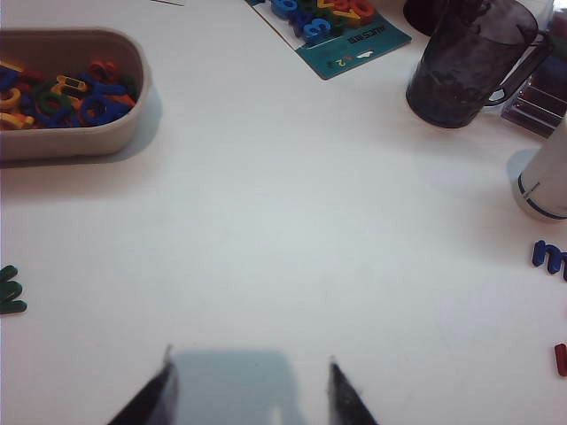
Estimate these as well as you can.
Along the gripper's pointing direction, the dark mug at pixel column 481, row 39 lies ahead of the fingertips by 28.2 cm.
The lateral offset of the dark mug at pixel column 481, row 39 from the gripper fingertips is 15.4 cm to the right.
